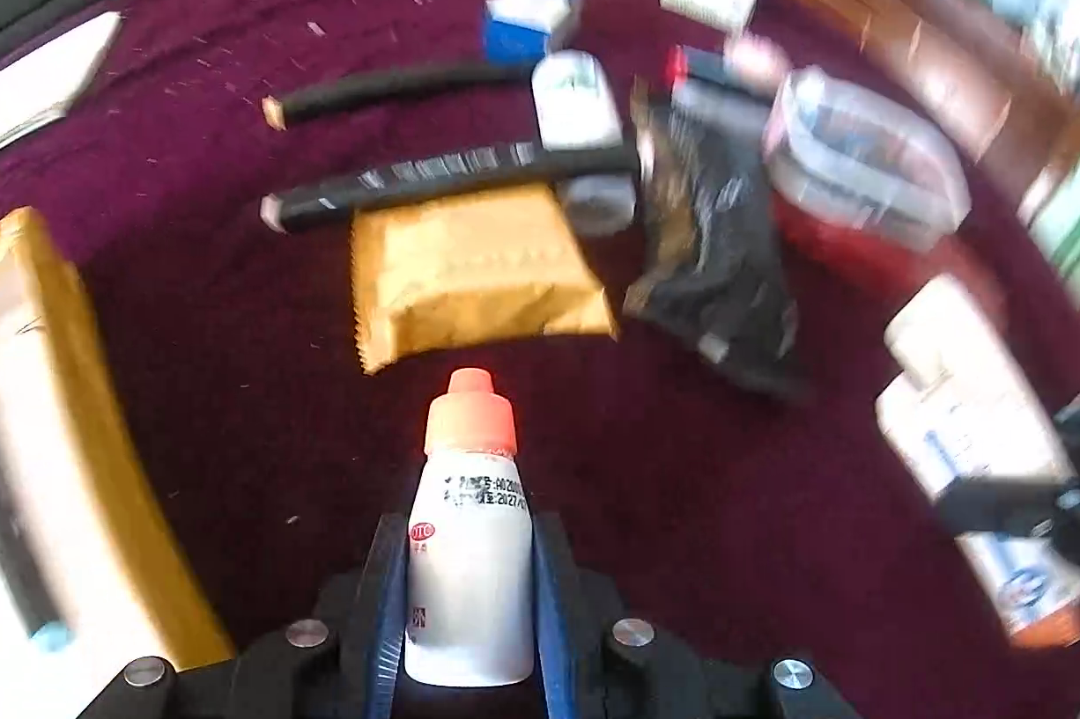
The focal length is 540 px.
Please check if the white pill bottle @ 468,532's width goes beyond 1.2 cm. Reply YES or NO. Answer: YES.
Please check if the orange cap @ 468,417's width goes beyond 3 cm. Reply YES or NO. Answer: NO.
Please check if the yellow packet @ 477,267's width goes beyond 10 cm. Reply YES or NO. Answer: NO.
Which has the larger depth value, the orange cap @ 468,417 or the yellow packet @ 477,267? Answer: It would be the yellow packet.
